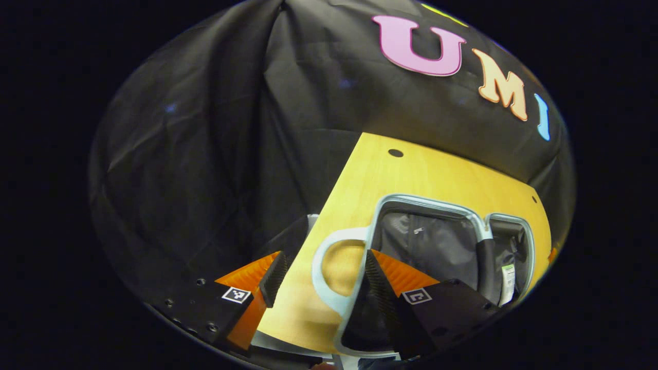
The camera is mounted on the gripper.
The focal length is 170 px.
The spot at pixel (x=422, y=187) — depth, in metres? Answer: Approximately 0.383 m.
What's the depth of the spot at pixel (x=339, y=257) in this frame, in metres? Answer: About 0.242 m from the camera.
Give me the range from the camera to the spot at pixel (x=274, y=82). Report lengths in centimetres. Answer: Its depth is about 47.1 cm.
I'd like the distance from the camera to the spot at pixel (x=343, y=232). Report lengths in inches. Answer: 9.5 in, roughly.
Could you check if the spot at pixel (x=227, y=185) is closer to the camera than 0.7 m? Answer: yep
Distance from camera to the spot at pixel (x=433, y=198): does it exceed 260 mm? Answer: yep
